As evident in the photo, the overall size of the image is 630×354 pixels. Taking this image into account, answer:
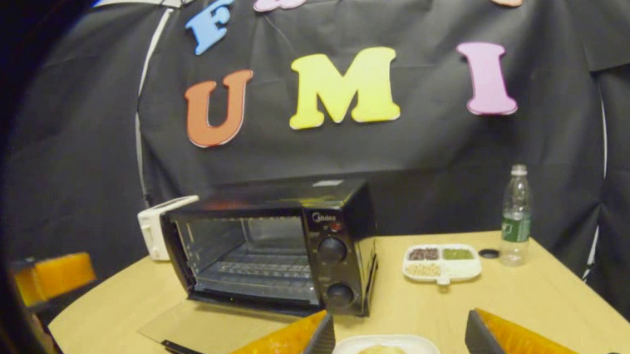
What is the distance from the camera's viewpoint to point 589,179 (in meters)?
0.537

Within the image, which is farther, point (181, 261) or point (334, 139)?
point (334, 139)

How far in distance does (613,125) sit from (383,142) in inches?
31.64

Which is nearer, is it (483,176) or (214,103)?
(483,176)

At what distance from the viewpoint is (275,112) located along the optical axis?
0.899 meters

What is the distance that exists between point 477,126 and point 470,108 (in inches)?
2.74

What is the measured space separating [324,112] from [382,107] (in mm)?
189

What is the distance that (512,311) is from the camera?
267 mm

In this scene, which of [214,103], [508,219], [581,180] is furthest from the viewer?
[214,103]

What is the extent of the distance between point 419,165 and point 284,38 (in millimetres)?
724

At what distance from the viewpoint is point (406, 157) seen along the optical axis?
2.526ft

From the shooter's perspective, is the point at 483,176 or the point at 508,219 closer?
the point at 508,219

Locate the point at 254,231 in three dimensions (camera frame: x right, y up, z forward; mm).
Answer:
(-150, -140, 622)

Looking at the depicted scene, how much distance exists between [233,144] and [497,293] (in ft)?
3.066

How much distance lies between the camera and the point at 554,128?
0.596m

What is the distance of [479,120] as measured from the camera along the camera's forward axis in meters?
0.688

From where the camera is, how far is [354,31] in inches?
32.29

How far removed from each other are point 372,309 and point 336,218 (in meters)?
0.199

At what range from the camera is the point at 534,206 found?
0.631m

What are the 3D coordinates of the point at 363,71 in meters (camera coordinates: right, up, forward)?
(0.135, 0.399, 0.819)

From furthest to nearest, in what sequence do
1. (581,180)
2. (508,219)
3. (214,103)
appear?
(214,103) → (581,180) → (508,219)

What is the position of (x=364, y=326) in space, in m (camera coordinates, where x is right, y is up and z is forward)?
(0.060, -0.253, 0.337)

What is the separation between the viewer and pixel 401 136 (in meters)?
0.775
